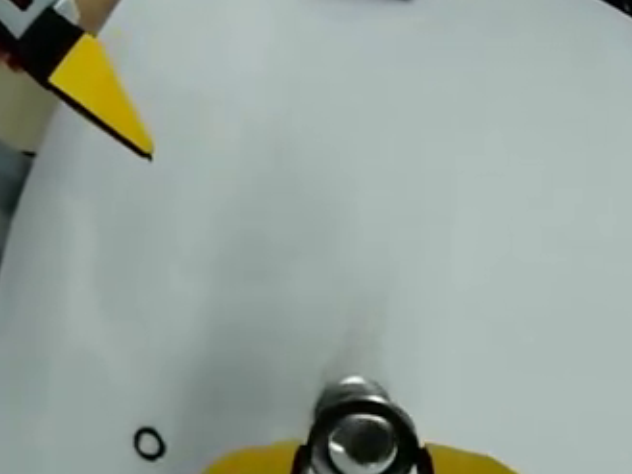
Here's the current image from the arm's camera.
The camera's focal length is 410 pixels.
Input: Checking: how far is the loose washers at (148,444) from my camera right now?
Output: 17.9 cm
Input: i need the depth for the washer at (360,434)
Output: 12.2 cm
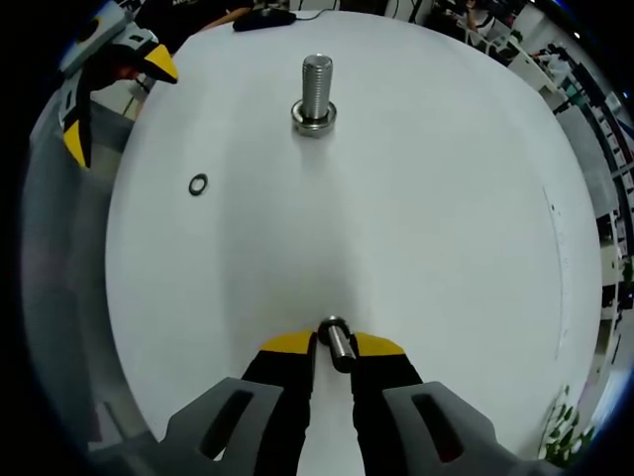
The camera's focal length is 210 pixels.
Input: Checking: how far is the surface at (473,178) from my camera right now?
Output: 16.2 cm
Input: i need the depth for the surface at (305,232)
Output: 14.1 cm
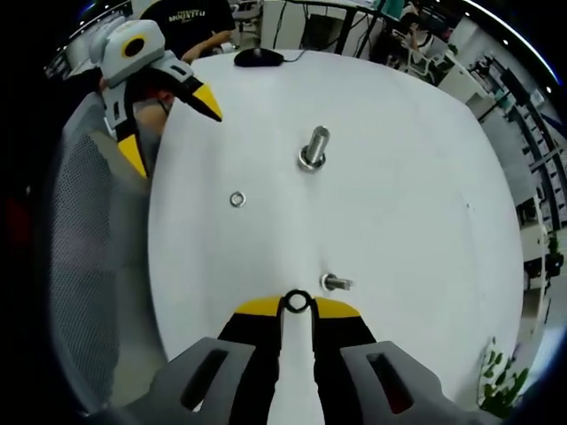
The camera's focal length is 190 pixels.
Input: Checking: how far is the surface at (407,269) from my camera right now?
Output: 22.2 cm
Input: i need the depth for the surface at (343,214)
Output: 23.3 cm
